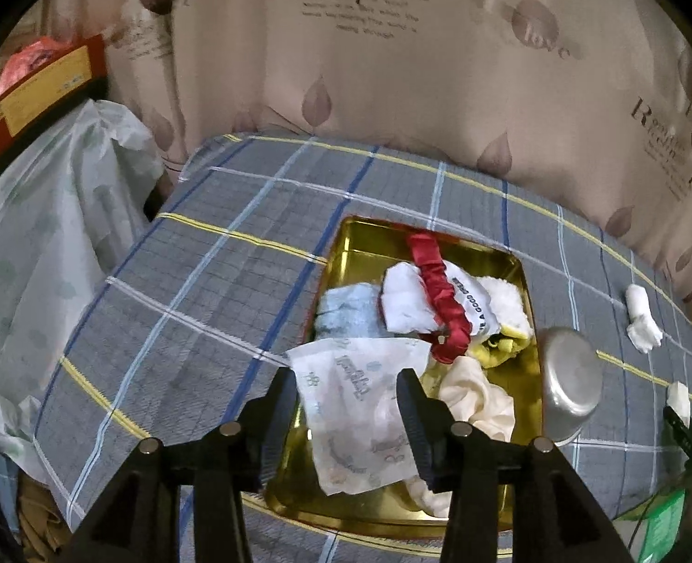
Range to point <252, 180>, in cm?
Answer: 34.9cm
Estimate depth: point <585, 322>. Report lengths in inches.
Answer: 10.1in
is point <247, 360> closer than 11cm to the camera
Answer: No
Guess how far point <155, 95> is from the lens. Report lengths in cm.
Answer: 30.3cm
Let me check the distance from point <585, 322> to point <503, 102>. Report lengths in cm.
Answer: 30.4cm
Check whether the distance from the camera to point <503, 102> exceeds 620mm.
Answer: No
